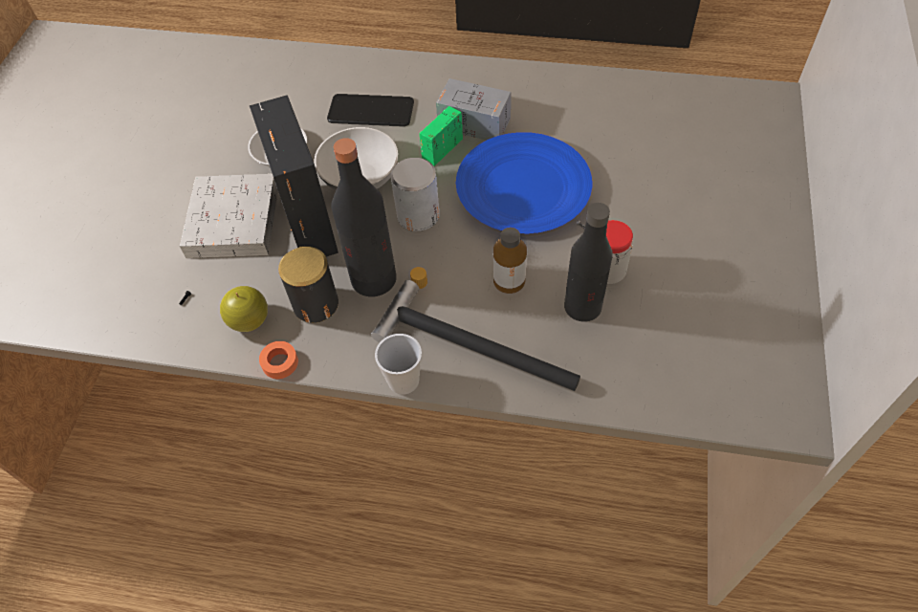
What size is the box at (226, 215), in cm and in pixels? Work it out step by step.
Actual span ≈ 14.9 cm
Edge pixels: (186, 217), (273, 214)
Span in the image = √((273 − 186)² + (217 − 214)²) = 87 px
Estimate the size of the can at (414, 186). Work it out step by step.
Actual span ≈ 12.4 cm
Edge pixels: (411, 157), (419, 231)
Span in the image = √((419 − 411)² + (231 − 157)²) = 74 px
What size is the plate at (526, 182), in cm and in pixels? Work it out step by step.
Actual span ≈ 23.6 cm
Edge pixels: (456, 182), (591, 182)
Span in the image = 591 − 456 = 135 px
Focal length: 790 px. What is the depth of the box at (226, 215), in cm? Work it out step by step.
Distance from the camera = focal length × actual span ÷ span in the image = 790 × 14.9 ÷ 87 = 135.3 cm
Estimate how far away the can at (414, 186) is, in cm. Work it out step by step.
Distance from the camera = focal length × actual span ÷ span in the image = 790 × 12.4 ÷ 74 = 132.4 cm
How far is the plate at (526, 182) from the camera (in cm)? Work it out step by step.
Distance from the camera = focal length × actual span ÷ span in the image = 790 × 23.6 ÷ 135 = 138.1 cm
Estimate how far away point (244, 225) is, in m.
1.335
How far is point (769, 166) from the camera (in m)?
1.407
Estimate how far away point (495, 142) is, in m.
1.442
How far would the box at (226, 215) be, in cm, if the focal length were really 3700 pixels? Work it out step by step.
Distance from the camera = focal length × actual span ÷ span in the image = 3700 × 14.9 ÷ 87 = 633.7 cm
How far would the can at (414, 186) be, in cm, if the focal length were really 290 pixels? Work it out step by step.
Distance from the camera = focal length × actual span ÷ span in the image = 290 × 12.4 ÷ 74 = 48.6 cm
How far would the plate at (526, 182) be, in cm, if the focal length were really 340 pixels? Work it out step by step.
Distance from the camera = focal length × actual span ÷ span in the image = 340 × 23.6 ÷ 135 = 59.4 cm
